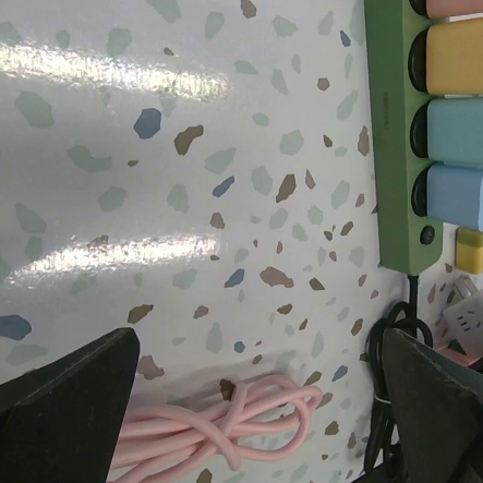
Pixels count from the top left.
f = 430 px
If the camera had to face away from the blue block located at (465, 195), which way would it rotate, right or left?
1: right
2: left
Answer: 2
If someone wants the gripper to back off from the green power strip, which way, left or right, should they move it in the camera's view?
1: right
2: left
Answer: 2
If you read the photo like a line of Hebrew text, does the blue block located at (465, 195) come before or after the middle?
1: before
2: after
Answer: 1
